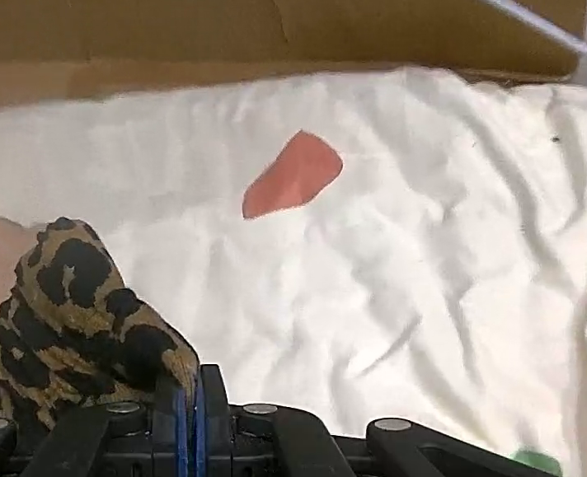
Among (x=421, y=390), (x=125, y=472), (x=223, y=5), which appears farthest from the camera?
(x=223, y=5)

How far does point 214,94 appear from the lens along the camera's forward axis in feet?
1.487

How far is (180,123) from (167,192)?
68 millimetres

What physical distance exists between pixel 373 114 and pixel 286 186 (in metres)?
0.078

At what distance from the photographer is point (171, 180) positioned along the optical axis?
404 millimetres

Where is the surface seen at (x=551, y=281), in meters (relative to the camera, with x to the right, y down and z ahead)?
(0.138, 0.023, 0.305)

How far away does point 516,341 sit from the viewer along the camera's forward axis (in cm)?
29.1

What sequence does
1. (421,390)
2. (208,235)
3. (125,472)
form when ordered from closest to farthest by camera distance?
(125,472) → (421,390) → (208,235)

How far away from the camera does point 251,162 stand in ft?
1.313

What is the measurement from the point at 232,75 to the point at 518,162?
0.244 m

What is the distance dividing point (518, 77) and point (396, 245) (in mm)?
183

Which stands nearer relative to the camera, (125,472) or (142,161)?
(125,472)

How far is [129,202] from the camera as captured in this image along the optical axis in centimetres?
39.9

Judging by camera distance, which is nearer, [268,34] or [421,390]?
[421,390]

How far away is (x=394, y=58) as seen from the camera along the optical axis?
0.457 m

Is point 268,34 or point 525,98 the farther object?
point 268,34

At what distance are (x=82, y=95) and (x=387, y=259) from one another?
1.072ft

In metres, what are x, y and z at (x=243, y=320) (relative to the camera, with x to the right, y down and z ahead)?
(-0.027, 0.045, 0.330)

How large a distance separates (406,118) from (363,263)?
0.359ft

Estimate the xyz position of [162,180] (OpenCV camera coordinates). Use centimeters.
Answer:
(-8.8, -3.9, 40.5)

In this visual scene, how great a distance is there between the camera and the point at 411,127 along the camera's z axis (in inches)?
15.11

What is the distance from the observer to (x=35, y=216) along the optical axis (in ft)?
1.324

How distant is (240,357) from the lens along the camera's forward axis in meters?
0.316
